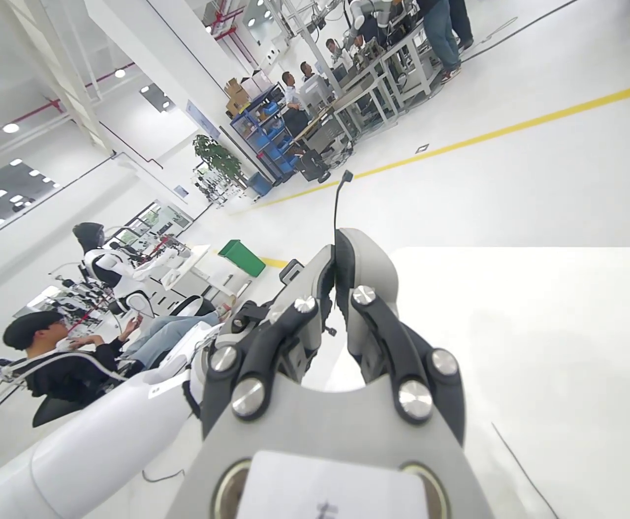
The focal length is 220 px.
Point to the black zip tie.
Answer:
(335, 211)

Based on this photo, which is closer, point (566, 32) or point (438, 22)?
point (566, 32)

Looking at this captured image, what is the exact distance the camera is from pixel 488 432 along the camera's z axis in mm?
268

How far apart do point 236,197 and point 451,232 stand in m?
5.888

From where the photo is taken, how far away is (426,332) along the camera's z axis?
1.290ft

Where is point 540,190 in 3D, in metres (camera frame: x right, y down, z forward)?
(1.159, -0.294, 1.232)

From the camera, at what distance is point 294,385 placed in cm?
6.3

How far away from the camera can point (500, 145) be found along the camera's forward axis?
1.669 metres

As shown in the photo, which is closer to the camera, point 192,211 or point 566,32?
point 566,32

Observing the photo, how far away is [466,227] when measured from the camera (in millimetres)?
1382

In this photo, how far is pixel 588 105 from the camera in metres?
1.402

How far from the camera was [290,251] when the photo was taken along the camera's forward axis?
2.532 meters

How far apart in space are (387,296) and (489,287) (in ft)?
1.258

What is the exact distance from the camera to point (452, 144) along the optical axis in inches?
81.82

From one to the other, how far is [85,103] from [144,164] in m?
1.458

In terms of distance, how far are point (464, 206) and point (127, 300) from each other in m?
3.013

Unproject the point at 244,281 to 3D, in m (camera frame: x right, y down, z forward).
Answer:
(-1.081, 0.476, 2.660)

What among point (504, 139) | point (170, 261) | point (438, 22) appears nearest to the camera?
point (504, 139)
